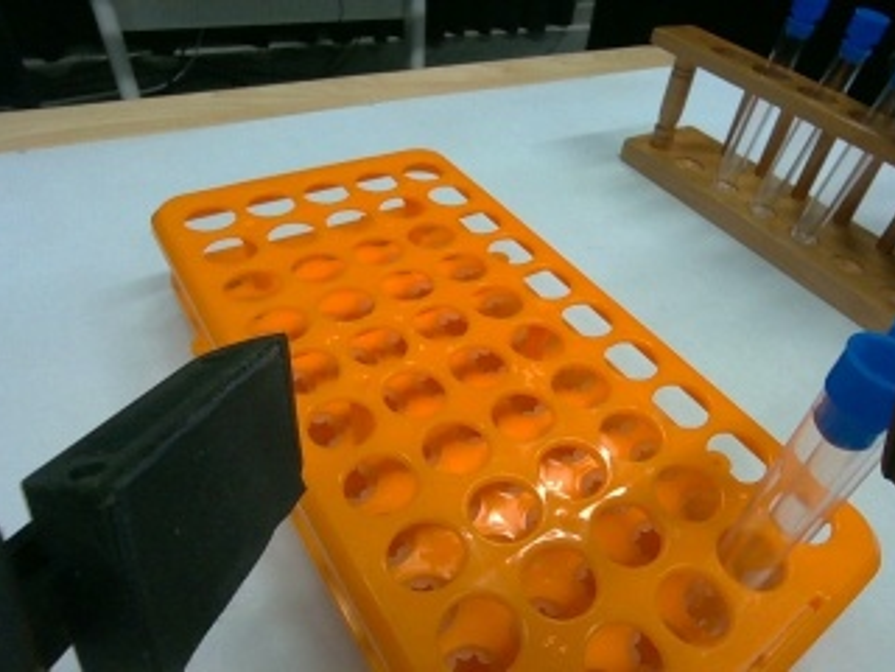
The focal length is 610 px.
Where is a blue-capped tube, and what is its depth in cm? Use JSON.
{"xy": [829, 457], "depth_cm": 12.2}
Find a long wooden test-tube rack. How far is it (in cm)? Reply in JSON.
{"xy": [857, 270], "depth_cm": 33.1}
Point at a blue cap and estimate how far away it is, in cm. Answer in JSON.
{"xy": [862, 40], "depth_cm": 28.8}
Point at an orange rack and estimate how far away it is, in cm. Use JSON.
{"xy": [532, 460], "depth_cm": 16.4}
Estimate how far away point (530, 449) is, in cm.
16.7
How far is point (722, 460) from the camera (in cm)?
17.5
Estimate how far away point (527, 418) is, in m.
0.18
